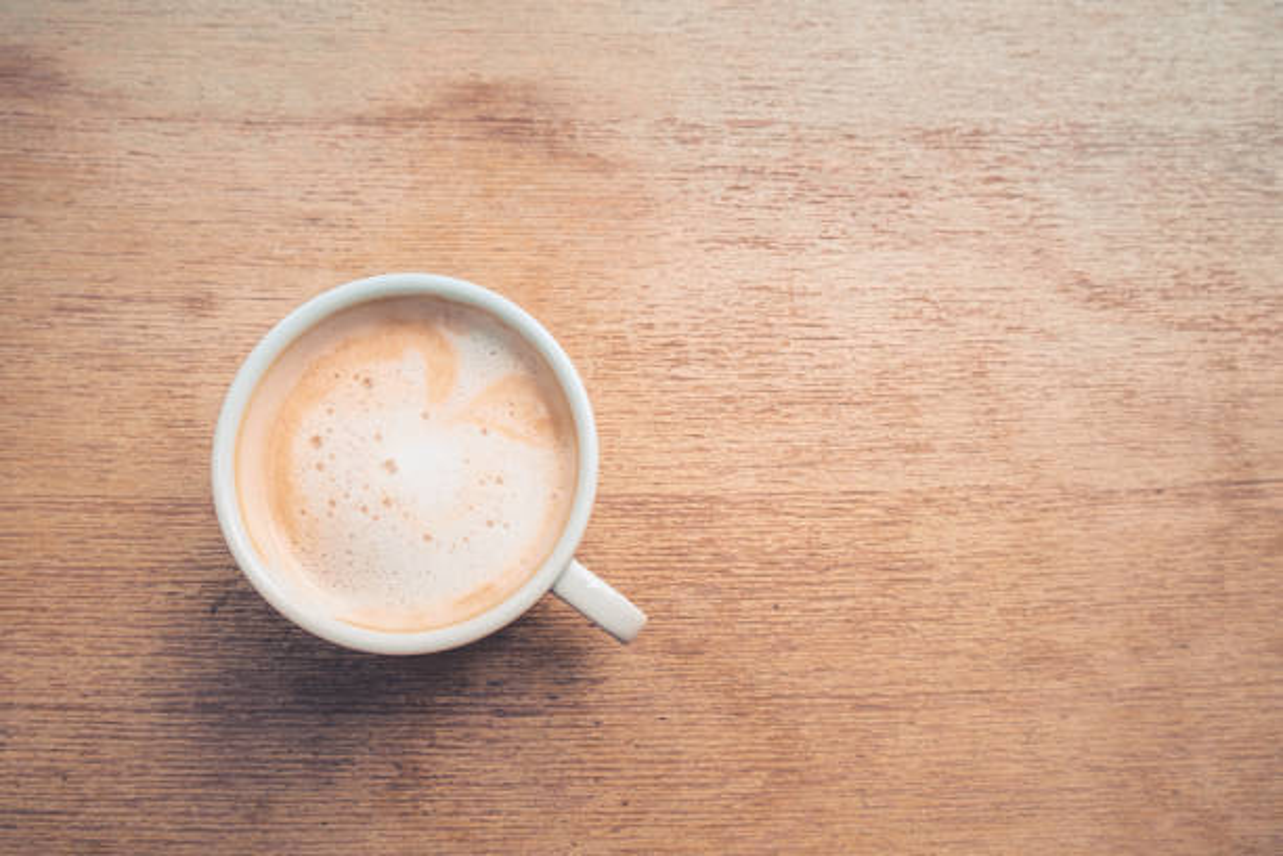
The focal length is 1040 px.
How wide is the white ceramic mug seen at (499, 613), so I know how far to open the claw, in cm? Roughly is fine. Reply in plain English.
Measured across, the white ceramic mug seen at (499, 613) comes to 9 cm.
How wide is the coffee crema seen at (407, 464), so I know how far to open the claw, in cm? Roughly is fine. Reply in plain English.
Measured across, the coffee crema seen at (407, 464) comes to 8 cm.
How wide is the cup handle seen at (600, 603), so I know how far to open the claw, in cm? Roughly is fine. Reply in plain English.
Measured across, the cup handle seen at (600, 603) comes to 1 cm.
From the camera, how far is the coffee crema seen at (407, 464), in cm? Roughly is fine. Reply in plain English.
The range from the camera to the coffee crema seen at (407, 464) is 25 cm.
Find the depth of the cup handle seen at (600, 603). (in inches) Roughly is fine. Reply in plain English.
In this image, the depth of the cup handle seen at (600, 603) is roughly 10 in.
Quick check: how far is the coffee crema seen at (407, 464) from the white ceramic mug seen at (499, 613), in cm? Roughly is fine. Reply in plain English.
The distance separating the coffee crema seen at (407, 464) and the white ceramic mug seen at (499, 613) is roughly 4 cm.
